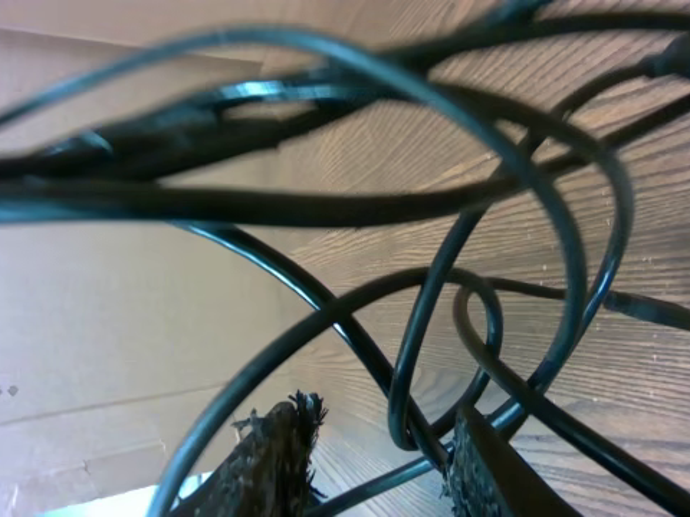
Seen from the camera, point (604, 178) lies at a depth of 23 cm.
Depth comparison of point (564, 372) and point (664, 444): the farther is point (564, 372).
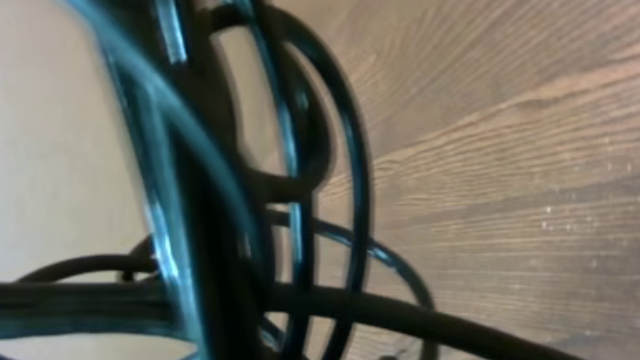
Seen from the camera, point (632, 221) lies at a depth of 30 cm.
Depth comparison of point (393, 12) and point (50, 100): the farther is point (50, 100).
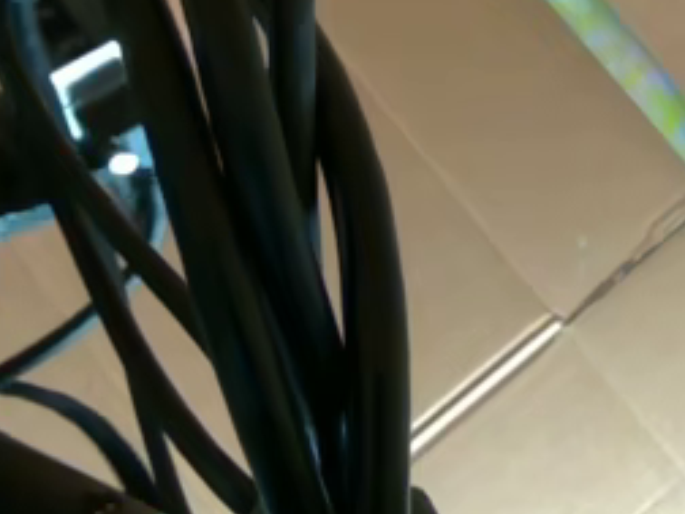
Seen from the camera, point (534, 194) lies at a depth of 92 cm.
